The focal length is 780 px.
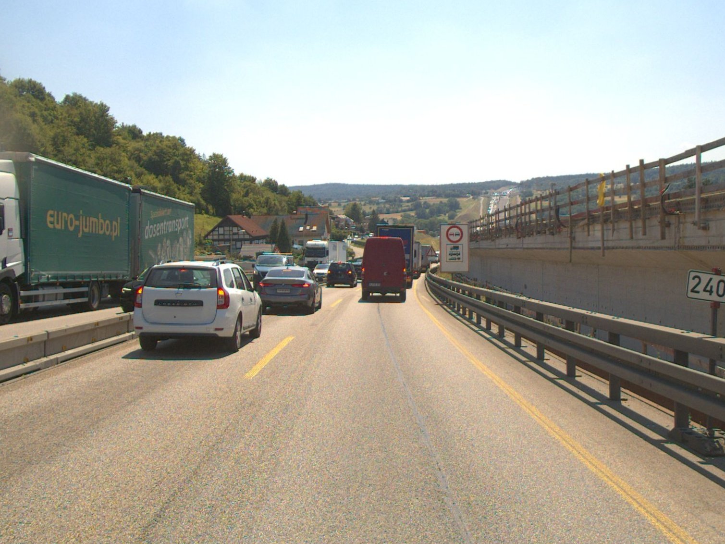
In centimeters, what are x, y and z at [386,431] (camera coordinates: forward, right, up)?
(732, 22, -143)

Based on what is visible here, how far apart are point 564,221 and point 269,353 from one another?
64.5 feet

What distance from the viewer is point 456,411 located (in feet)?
27.4

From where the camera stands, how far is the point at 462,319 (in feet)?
73.3

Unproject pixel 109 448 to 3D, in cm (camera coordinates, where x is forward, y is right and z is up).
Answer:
(664, -214, -142)

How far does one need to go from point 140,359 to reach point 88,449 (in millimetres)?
5897

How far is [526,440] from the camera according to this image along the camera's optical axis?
693 centimetres

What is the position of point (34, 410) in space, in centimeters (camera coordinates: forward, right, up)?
(820, -342, -137)

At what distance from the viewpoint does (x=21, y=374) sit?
10.4 metres

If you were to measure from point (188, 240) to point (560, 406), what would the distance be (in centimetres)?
2802

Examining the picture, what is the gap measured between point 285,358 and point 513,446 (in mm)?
6568

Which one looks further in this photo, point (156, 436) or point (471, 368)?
point (471, 368)

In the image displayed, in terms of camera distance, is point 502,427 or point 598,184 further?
point 598,184

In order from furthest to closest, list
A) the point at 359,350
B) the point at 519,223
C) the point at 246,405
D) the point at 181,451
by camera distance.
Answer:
the point at 519,223 → the point at 359,350 → the point at 246,405 → the point at 181,451

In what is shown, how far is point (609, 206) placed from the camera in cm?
2404

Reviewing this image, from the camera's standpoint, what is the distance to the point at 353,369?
37.5ft

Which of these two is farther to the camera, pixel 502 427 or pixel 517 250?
pixel 517 250

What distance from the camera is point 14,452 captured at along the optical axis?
635 centimetres

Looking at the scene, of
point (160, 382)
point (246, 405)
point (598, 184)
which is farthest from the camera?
point (598, 184)

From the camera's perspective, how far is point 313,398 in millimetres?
9041

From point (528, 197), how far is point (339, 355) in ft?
81.5

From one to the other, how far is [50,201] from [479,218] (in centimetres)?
3911

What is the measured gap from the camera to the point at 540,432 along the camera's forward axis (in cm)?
726
